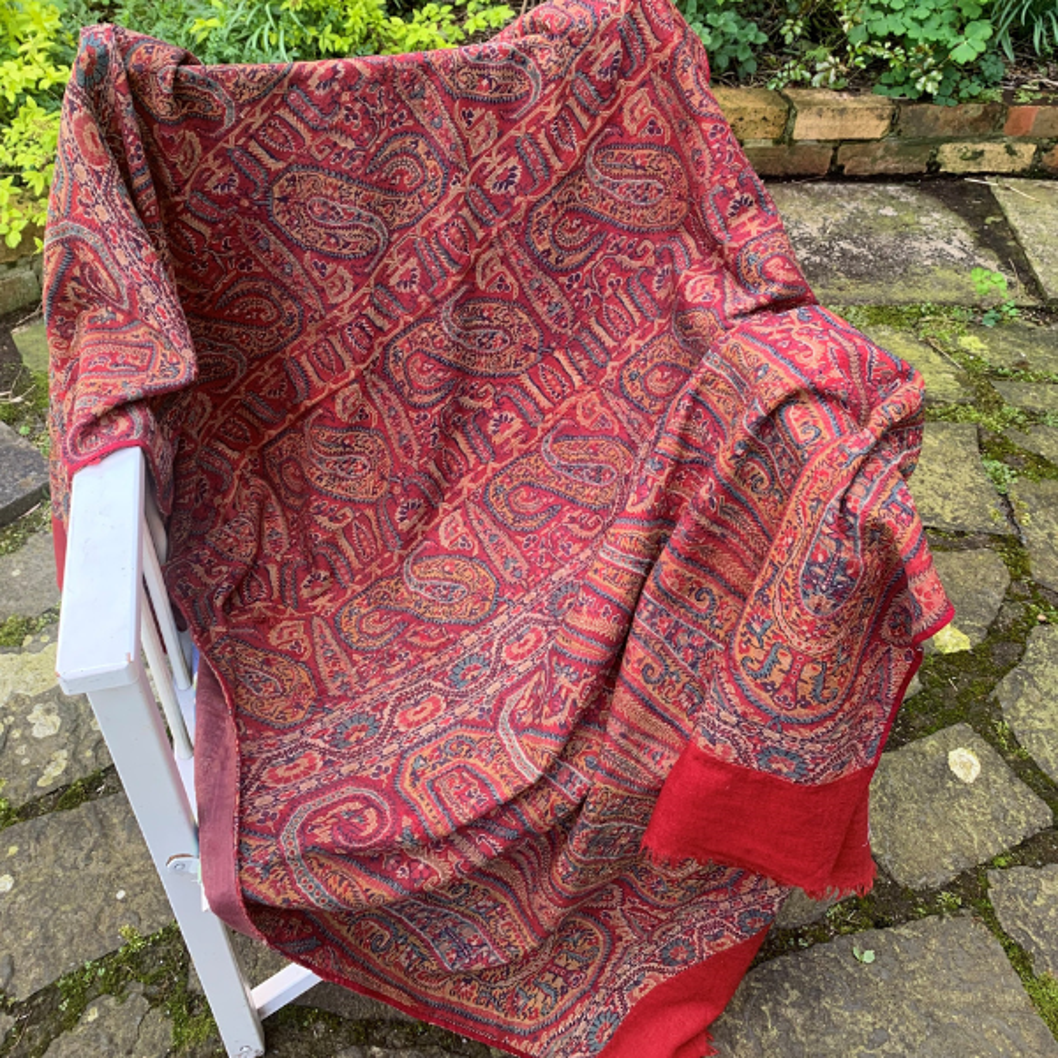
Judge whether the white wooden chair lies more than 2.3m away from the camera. nope
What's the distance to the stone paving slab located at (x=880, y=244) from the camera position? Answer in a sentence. I'd estimate 2.78m.
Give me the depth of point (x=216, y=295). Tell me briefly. Looks like 1.72m.
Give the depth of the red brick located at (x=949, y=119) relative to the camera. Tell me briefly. 2.92m or so.
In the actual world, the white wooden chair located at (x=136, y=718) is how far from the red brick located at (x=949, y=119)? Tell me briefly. 2.24m or so.
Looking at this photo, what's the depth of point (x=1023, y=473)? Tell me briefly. Around 2.30m.
